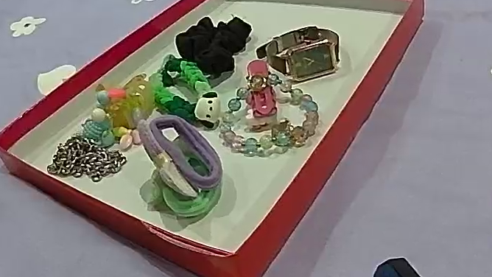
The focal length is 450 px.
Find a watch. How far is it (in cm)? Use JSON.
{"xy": [303, 59], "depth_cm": 29.6}
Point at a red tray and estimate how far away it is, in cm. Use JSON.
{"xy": [269, 250], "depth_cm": 18.7}
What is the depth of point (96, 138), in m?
0.300
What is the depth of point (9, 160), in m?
0.281
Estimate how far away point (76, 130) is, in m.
0.331
